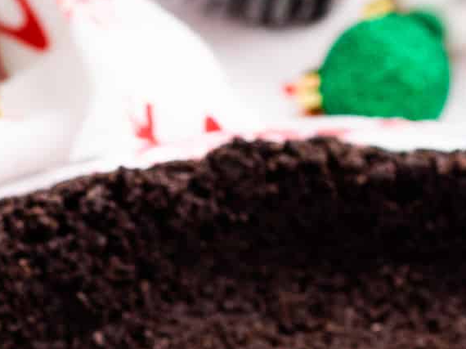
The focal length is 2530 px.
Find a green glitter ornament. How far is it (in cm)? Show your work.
Position in the image: (383, 69)
Endpoints: (297, 94), (445, 51)
Size in the image = √((445 - 297)² + (94 - 51)²) = 154 px
True size ≈ 3.5 cm
Distance from the camera = focal length × true size / size in the image = 2530 × 3.5 / 154 = 57.5 cm
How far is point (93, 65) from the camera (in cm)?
56.6
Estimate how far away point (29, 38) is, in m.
0.586
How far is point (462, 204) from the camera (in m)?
0.538
